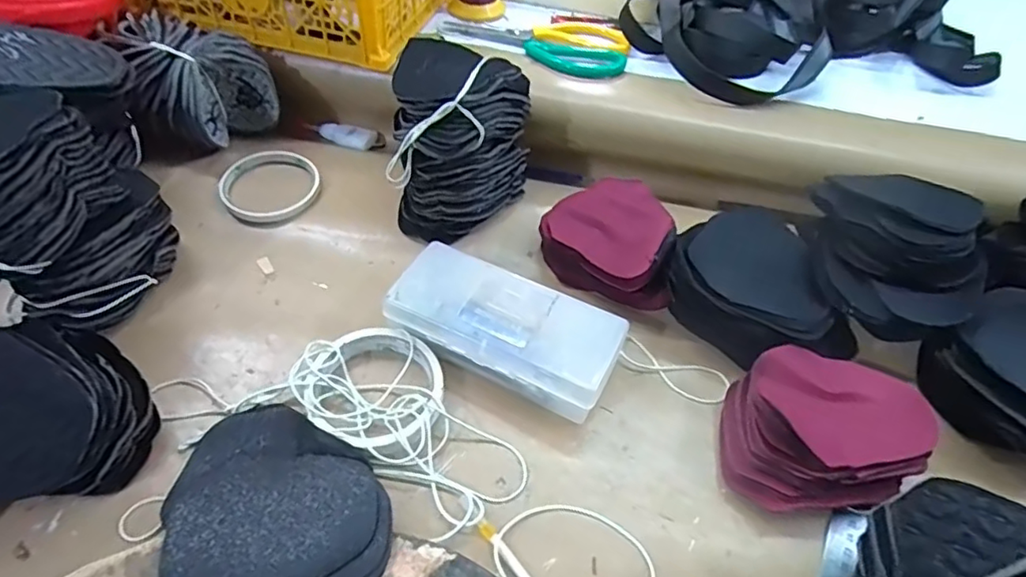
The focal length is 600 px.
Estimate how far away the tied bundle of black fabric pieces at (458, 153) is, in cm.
51.3
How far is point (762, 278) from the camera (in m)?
0.429
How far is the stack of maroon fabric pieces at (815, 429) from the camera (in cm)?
39.7
